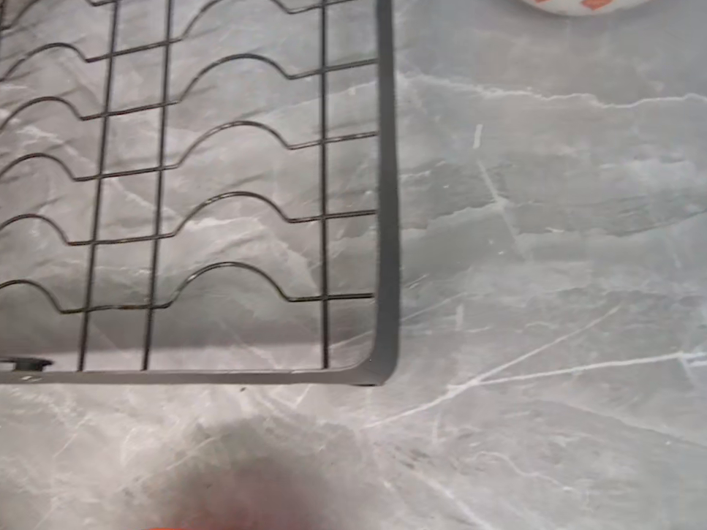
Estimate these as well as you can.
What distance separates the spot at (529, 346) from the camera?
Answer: Roughly 0.217 metres from the viewpoint.
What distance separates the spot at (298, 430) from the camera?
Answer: Roughly 0.227 metres from the viewpoint.
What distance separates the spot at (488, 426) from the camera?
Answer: Roughly 0.212 metres from the viewpoint.
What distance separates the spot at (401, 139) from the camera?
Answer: Roughly 0.255 metres from the viewpoint.
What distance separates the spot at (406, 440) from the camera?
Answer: Roughly 0.216 metres from the viewpoint.
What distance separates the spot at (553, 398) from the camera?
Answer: Roughly 0.209 metres from the viewpoint.
